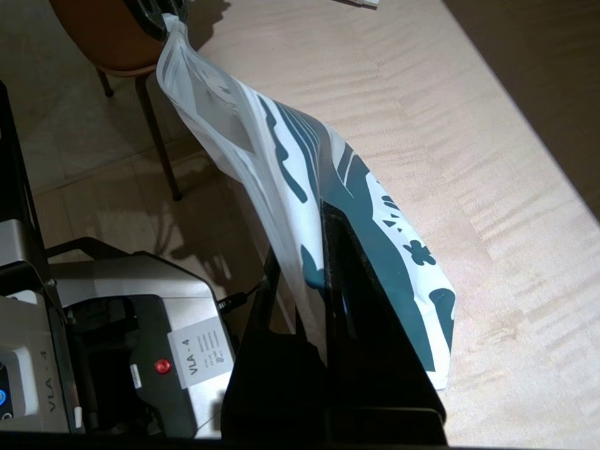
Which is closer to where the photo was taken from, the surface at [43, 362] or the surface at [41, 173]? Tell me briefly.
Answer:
The surface at [43, 362] is in front.
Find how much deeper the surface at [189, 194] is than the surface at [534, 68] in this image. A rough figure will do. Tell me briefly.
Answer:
751 millimetres farther.
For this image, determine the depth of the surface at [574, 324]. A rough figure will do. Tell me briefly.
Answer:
That's 260 millimetres.
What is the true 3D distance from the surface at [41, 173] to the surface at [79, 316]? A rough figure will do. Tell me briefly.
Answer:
Roughly 551 millimetres.
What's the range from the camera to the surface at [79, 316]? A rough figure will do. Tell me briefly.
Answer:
Estimated at 765 millimetres.
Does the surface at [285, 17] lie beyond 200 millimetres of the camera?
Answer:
yep
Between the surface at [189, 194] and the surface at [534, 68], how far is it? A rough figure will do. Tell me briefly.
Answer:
approx 893 millimetres
